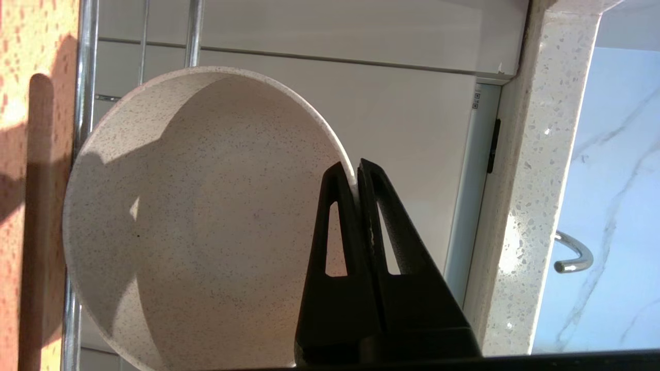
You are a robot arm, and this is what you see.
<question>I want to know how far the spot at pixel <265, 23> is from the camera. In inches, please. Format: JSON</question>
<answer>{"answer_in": 11.5}</answer>
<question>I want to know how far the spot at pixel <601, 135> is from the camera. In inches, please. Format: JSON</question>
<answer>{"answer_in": 26.2}</answer>
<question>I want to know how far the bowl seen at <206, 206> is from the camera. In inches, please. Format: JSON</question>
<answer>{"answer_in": 7.0}</answer>
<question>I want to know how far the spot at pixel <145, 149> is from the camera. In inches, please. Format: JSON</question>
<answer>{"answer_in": 6.3}</answer>
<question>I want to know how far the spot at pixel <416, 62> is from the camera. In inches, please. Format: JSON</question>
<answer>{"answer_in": 11.1}</answer>
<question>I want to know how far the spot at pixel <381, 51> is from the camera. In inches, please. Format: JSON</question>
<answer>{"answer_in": 11.2}</answer>
